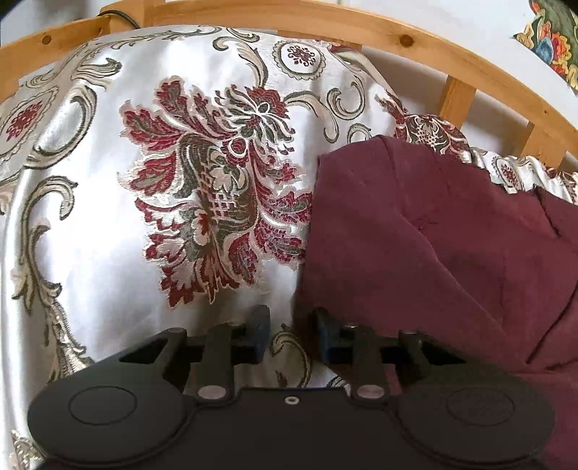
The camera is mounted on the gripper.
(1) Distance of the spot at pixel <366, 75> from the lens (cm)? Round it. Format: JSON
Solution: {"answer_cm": 29}
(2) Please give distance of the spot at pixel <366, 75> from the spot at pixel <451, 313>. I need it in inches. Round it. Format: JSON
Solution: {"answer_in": 12}
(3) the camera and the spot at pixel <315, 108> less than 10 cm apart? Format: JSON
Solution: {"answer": false}
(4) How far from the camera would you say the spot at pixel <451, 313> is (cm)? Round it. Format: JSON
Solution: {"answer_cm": 16}
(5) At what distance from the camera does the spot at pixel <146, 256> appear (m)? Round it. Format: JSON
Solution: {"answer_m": 0.12}
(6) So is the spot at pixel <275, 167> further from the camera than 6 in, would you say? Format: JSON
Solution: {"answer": true}
